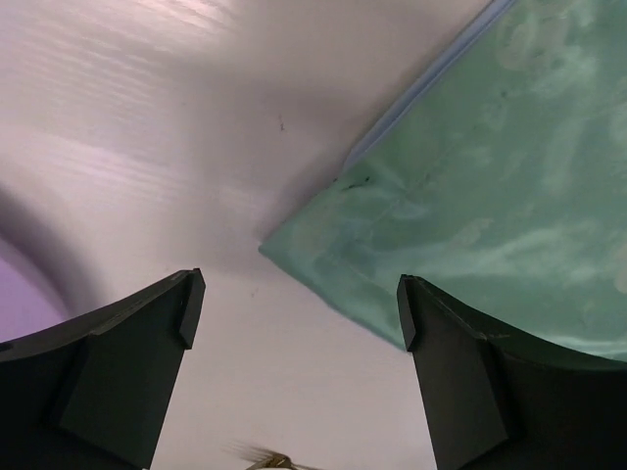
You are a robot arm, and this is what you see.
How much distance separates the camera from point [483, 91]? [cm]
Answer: It's 16.0 cm away.
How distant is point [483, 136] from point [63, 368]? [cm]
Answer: Roughly 17.4 cm.
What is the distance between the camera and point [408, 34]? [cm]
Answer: Estimated at 14.5 cm.
